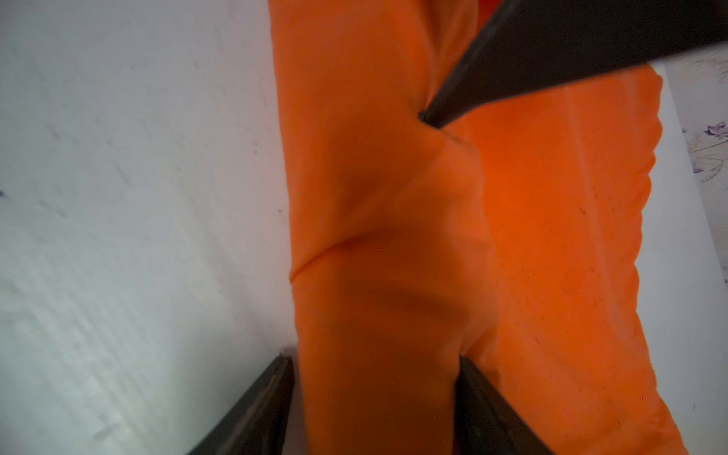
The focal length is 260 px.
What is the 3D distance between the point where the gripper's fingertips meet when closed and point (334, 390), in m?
0.019

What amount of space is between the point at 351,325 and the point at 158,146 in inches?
3.18

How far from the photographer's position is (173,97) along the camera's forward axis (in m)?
0.083

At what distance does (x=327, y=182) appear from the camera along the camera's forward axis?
0.084 meters

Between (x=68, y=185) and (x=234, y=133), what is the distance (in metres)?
0.046

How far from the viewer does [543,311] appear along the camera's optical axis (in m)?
0.139

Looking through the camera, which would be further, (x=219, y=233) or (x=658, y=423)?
(x=658, y=423)

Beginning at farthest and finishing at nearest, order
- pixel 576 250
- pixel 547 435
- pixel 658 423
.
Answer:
pixel 658 423
pixel 576 250
pixel 547 435

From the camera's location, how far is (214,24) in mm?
90

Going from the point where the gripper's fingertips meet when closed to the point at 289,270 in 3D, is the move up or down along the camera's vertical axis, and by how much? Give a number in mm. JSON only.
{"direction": "up", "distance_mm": 35}

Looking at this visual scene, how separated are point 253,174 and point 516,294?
135mm

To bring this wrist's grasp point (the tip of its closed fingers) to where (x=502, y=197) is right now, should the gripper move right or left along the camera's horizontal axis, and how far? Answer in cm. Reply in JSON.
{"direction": "right", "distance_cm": 7.0}

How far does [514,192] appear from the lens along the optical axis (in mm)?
134

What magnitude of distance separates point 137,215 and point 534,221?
174 mm

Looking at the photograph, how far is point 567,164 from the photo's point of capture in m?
0.151

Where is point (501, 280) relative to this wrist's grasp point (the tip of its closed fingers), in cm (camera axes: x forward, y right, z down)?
(3.2, 6.8, -2.6)

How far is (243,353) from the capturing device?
0.088 meters

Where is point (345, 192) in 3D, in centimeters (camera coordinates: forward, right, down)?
(8.4, -0.6, -1.0)

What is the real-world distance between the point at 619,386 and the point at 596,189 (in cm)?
12.1

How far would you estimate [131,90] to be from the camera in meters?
0.078

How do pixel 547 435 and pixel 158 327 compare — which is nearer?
pixel 158 327

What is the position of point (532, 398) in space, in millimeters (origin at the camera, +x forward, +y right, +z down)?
(127, 84, 80)

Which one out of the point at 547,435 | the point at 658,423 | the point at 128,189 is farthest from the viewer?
the point at 658,423

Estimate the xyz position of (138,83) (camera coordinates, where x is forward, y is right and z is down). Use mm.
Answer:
(79, -70, -41)

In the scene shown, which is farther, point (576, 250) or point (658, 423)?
point (658, 423)

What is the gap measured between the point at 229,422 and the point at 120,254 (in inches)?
2.17

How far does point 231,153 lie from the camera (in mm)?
90
